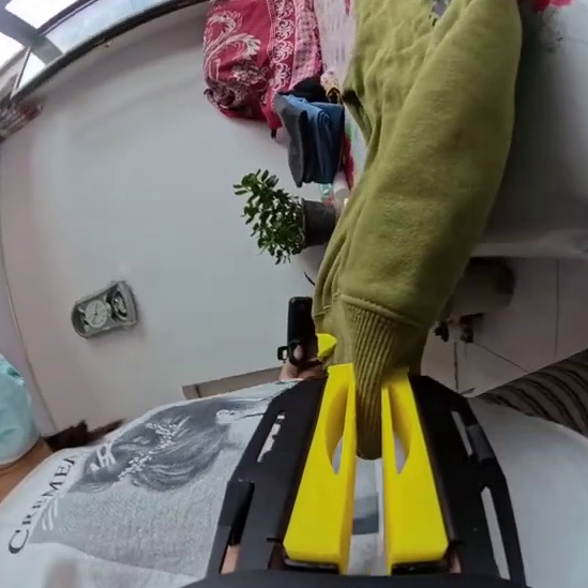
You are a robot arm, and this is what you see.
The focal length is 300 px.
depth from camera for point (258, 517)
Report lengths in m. About 0.06 m
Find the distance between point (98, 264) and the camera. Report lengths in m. About 1.62 m
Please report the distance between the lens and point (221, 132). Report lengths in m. About 1.55 m
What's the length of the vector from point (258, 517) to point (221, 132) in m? About 1.81 m
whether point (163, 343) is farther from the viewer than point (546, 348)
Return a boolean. True
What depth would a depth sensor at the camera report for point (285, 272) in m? About 1.58 m
